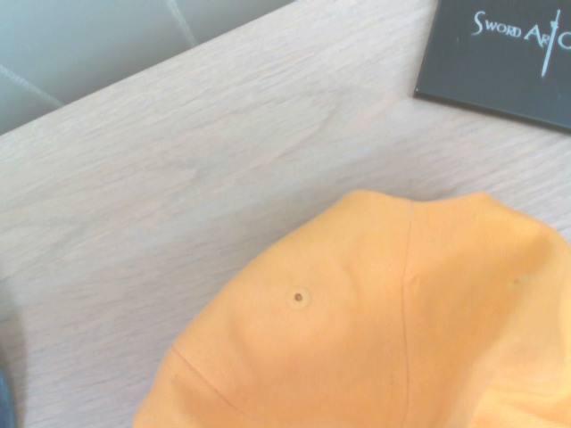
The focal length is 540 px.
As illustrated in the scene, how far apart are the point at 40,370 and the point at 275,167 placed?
12.9cm

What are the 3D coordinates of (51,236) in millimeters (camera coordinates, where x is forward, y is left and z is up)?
(230, 99, -12)

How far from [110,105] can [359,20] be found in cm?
11.1

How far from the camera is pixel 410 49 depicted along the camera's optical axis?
22.1 cm

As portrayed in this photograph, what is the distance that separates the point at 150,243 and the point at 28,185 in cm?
5.9

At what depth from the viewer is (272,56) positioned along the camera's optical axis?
227mm

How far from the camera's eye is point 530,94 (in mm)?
206

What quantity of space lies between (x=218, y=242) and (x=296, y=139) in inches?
2.11

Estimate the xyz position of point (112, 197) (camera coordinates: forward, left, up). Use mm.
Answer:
(229, 73, 5)

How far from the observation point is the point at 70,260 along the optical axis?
229mm

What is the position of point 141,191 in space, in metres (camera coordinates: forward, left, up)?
(0.228, 0.061, 0.007)

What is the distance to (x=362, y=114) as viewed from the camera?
0.220 m

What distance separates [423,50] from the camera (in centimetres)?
21.9

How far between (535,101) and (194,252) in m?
0.145

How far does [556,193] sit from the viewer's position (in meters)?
0.212

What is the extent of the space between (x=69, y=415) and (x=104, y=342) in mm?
32

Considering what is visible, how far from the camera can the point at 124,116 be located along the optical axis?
0.761ft

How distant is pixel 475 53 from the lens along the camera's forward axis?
0.685 feet
